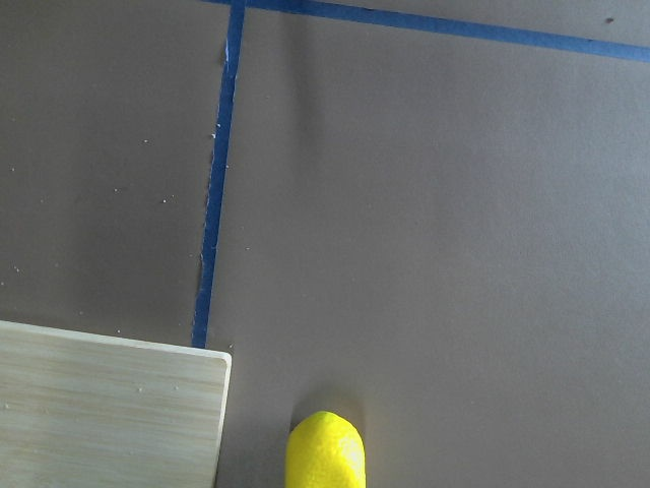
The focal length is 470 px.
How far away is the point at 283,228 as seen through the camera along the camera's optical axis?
1.076 ft

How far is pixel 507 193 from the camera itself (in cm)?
33.2

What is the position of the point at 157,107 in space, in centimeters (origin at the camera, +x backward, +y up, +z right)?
(-32.4, 9.3, -11.6)

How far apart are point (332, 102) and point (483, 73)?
10.9 centimetres

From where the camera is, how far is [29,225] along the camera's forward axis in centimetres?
32.3

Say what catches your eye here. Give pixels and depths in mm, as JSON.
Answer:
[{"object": "lemon", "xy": [326, 453], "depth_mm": 288}]

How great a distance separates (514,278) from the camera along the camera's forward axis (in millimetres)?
333

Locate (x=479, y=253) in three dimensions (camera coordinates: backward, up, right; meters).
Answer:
(-0.332, -0.008, 0.109)

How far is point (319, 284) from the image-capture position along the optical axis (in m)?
0.33

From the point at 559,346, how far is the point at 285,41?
289 millimetres

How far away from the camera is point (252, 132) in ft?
1.07

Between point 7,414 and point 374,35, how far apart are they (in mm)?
357

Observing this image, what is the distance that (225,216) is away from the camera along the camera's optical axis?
0.33 m

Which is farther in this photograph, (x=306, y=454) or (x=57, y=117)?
(x=57, y=117)

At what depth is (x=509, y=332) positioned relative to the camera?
13.15 inches

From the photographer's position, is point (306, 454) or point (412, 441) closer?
point (306, 454)

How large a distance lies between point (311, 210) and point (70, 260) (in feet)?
0.56
